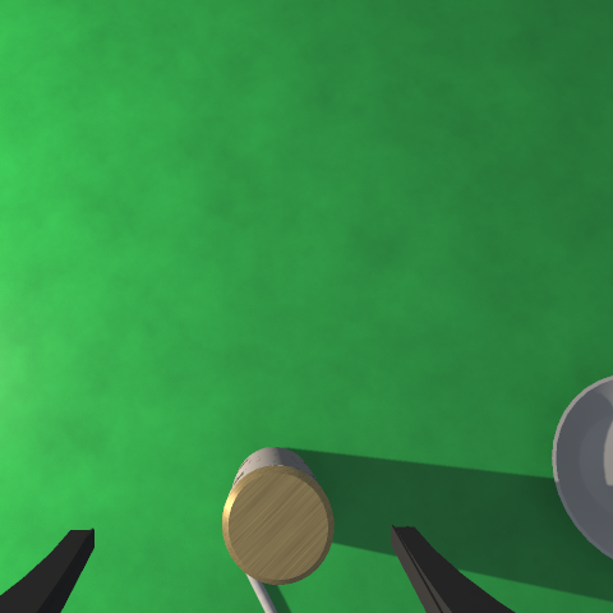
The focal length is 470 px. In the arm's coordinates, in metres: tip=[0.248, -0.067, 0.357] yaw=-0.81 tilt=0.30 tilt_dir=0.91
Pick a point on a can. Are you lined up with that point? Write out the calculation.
Can: at (277, 517)
Going straight down, the gripper lands at: (258, 445)
Error right in the picture ≈ 0.012 m
Error up in the picture ≈ -0.029 m
Picture right, in the arm's axes = (cos(yaw), sin(yaw)) = (cos(-0.81), sin(-0.81)) = (0.689, -0.724)
Picture up, in the arm's axes = (-sin(yaw), cos(yaw)) = (0.724, 0.689)
Move = error right × picture right + error up × picture up = 0.012 × (0.689, -0.724) + (-0.029) × (0.724, 0.689) = (-0.013, -0.029) m
New position = tip + move = (0.248, -0.067) + (-0.013, -0.029) = (0.235, -0.096) m
Length of the move = √((-0.013)² + (-0.029)²) = 0.032 m
Lined up (within 0.02 m)? 0.032 ≥ 0.02, so no
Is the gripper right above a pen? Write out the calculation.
Pen: at (262, 595)
Going straight down, the gripper lands at: (258, 445)
Error right in the picture ≈ 0.002 m
Error up in the picture ≈ -0.112 m
Picture right, in the arm's axes = (cos(yaw), sin(yaw)) = (cos(-0.81), sin(-0.81)) = (0.689, -0.724)
Picture up, in the arm's axes = (-sin(yaw), cos(yaw)) = (0.724, 0.689)
Move = error right × picture right + error up × picture up = 0.002 × (0.689, -0.724) + (-0.112) × (0.724, 0.689) = (-0.080, -0.079) m
New position = tip + move = (0.248, -0.067) + (-0.080, -0.079) = (0.168, -0.146) m
Length of the move = √((-0.080)² + (-0.079)²) = 0.112 m
Lined up (within 0.02 m)? 0.112 ≥ 0.02, so no
